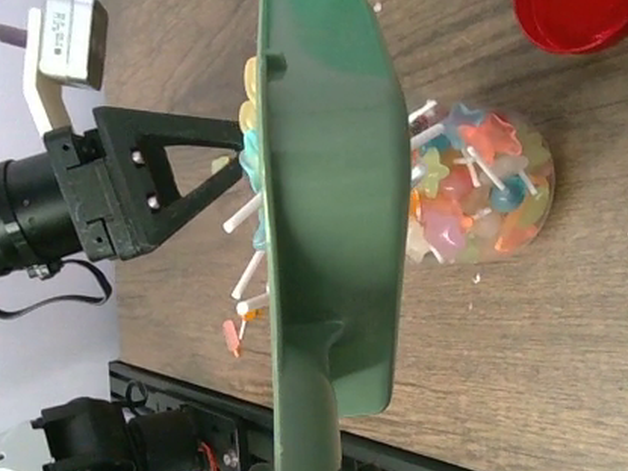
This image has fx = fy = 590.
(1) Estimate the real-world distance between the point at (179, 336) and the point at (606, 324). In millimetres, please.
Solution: ~470 mm
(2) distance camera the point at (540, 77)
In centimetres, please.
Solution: ~28.1 cm
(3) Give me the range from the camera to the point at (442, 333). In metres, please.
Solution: ~0.330 m
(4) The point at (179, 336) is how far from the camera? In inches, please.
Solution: ~24.8 in
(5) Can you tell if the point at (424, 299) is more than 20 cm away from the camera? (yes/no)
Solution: yes
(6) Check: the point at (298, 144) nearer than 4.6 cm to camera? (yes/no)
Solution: no
